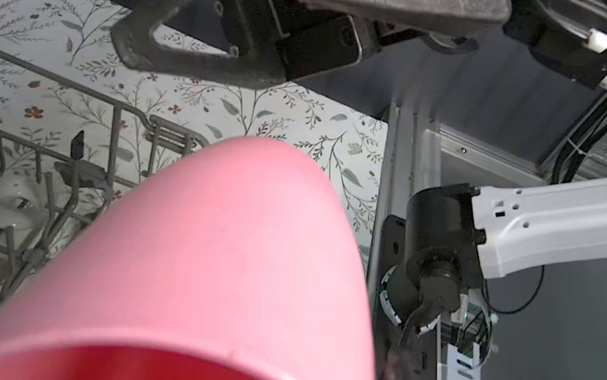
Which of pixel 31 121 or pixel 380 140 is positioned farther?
pixel 380 140

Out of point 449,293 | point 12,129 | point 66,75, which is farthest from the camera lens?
point 66,75

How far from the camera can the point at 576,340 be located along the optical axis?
0.55 m

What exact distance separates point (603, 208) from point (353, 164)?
1.043ft

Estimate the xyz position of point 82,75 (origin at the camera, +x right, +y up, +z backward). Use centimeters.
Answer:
(-24.9, 12.8, -56.4)

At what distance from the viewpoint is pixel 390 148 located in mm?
649

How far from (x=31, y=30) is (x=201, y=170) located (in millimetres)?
585

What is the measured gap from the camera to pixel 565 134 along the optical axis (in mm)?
678

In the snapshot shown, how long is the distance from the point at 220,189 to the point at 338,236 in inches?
1.12

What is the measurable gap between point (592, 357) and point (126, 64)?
0.60 m

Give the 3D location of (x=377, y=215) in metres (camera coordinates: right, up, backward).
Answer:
(0.095, -0.026, -0.573)

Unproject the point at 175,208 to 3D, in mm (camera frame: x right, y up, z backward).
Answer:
(-22, -2, -89)

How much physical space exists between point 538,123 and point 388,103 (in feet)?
0.79

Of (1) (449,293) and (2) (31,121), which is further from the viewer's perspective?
(2) (31,121)

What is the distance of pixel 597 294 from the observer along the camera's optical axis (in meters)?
0.60

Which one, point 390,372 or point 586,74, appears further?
point 586,74

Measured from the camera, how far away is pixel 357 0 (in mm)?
114

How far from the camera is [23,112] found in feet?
1.70

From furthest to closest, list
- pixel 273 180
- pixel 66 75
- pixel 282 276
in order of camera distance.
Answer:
pixel 66 75 > pixel 273 180 > pixel 282 276

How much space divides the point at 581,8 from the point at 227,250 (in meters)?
0.23

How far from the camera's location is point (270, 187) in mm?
105

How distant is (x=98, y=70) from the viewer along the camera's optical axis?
57.5cm

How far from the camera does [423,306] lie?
0.43 meters
